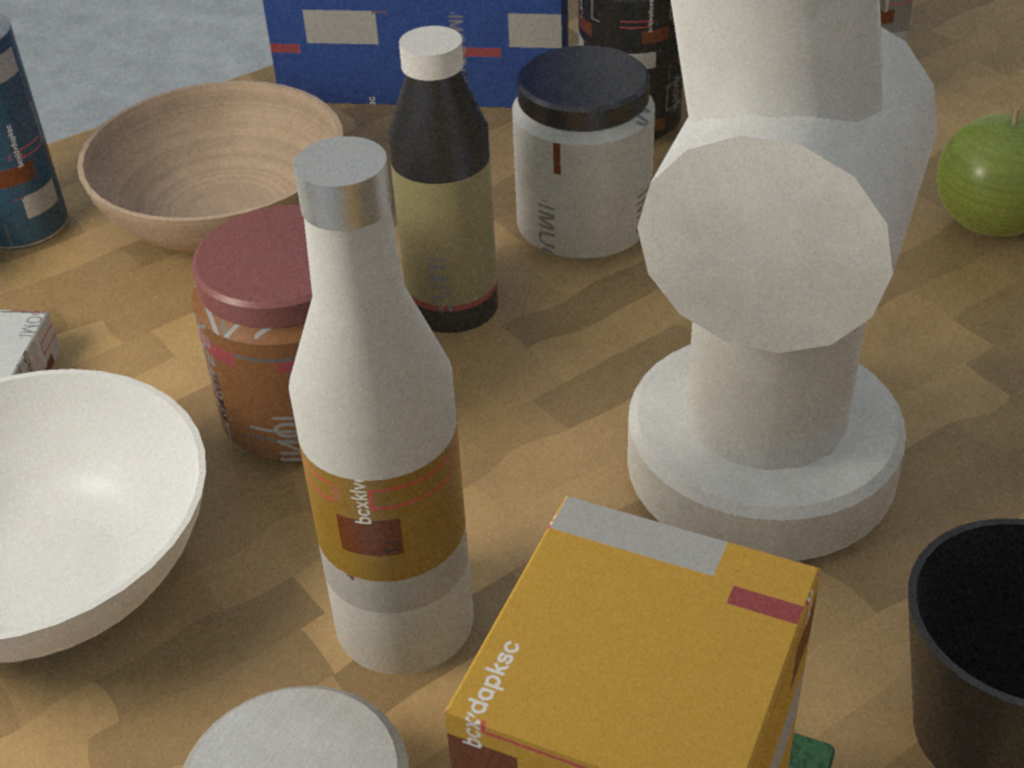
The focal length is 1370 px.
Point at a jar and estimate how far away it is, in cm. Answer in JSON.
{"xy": [582, 150], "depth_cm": 72.9}
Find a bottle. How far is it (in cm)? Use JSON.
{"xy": [377, 425], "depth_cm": 47.8}
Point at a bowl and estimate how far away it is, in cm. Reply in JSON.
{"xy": [201, 157], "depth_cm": 86.1}
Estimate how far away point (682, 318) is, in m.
0.740
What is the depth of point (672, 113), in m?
0.867
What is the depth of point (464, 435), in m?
0.678
